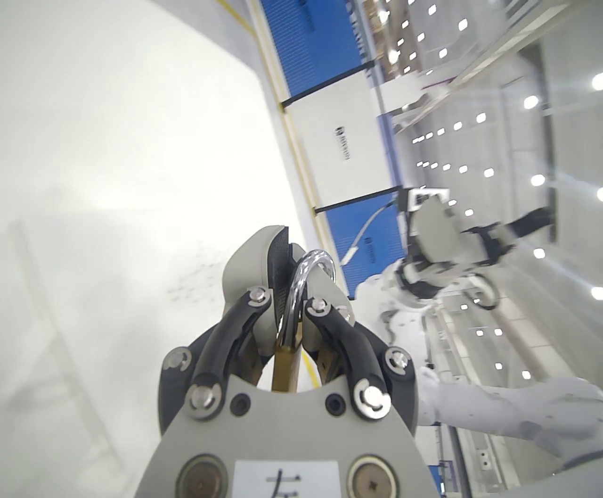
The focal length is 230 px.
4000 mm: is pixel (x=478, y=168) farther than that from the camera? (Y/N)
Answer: Y.
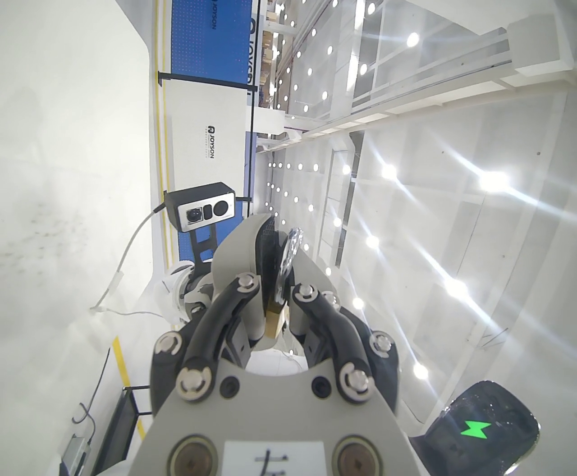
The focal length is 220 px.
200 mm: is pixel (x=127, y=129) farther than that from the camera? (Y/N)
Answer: Y.
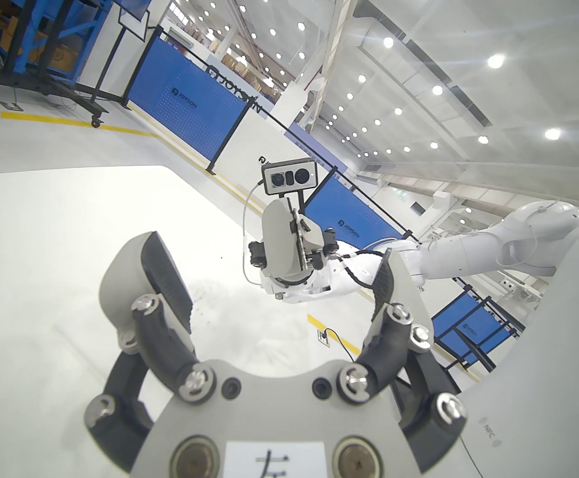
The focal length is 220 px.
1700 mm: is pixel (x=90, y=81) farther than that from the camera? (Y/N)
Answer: Y.
